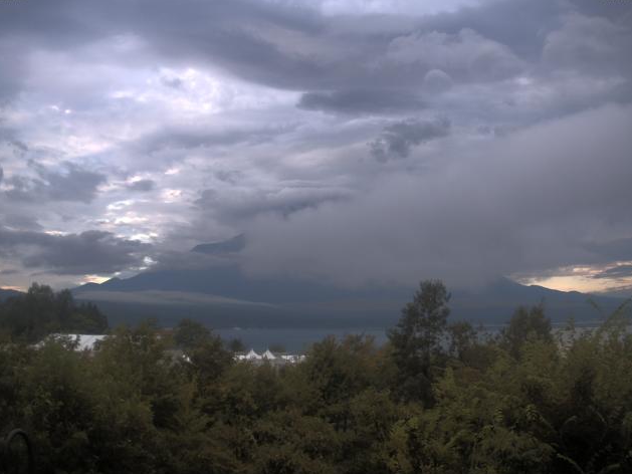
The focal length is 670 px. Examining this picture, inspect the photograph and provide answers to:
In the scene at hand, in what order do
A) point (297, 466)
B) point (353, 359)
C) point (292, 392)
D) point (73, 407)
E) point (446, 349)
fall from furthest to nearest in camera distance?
point (446, 349)
point (353, 359)
point (292, 392)
point (297, 466)
point (73, 407)

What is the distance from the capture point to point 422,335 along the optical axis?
4088cm

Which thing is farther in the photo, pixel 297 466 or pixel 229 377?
pixel 229 377

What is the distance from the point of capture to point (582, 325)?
623 inches

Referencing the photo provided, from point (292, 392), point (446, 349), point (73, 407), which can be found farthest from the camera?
point (446, 349)

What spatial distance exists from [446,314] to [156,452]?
2769 cm

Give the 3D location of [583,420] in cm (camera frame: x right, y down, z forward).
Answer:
(469, 322, 1178)

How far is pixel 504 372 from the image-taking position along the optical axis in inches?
603

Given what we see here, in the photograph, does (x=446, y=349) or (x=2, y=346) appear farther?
(x=446, y=349)

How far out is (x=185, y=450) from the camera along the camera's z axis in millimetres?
20498

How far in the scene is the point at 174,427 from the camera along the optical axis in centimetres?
2297

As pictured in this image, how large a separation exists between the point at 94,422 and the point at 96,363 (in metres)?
6.71

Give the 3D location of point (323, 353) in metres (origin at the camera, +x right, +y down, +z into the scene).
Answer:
(0.31, 5.24, 30.07)

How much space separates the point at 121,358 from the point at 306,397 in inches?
292

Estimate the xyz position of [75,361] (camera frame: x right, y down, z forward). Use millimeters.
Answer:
(-5658, 2926, 15859)

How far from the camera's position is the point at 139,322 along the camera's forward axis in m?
27.2

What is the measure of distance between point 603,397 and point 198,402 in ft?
60.5

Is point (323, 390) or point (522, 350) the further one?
point (323, 390)

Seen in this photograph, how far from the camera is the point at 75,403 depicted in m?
15.1

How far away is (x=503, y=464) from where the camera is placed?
1188 cm

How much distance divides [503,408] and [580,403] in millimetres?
1563

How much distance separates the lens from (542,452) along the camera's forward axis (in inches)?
451

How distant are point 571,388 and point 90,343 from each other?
236 feet
